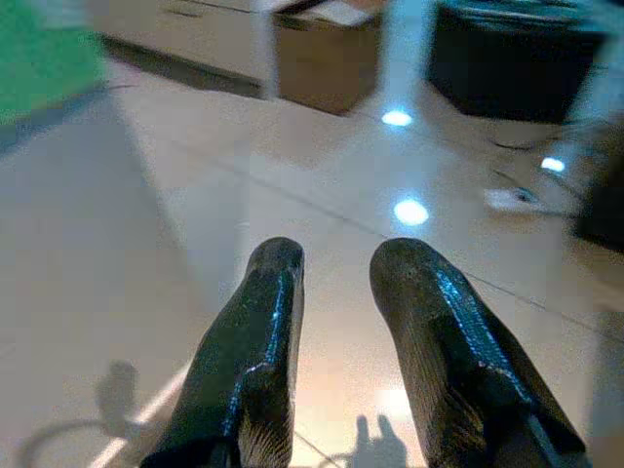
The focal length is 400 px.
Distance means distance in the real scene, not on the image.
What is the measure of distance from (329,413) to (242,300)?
721 mm

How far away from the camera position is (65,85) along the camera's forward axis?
0.367 meters

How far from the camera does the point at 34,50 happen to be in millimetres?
336

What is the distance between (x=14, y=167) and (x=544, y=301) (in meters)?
0.916

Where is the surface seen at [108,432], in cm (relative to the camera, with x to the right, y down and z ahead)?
(-31.9, 31.3, 61.0)

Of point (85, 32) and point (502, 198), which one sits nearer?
point (85, 32)

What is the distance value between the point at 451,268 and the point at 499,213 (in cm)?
99.5

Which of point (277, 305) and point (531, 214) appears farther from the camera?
point (531, 214)

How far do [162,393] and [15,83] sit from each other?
20.90 inches

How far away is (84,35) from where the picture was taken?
1.189 ft

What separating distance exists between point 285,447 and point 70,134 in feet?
1.381

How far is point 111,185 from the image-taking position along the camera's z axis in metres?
0.448

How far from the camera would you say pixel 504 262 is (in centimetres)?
88.3

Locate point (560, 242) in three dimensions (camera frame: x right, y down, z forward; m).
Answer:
(0.570, 0.026, 0.906)

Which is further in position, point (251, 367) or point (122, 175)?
point (122, 175)

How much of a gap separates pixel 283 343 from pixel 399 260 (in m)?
0.036

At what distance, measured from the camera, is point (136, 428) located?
25.84 inches

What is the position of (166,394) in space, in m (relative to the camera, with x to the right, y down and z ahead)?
(-0.254, 0.282, 0.676)

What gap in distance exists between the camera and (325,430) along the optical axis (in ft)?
2.293

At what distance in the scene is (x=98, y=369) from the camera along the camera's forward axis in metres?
0.546

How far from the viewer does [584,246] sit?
0.896 metres

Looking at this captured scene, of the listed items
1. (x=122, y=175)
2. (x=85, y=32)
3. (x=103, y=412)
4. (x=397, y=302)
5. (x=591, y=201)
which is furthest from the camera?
(x=591, y=201)

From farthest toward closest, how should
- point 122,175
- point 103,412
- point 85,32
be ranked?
point 103,412 → point 122,175 → point 85,32
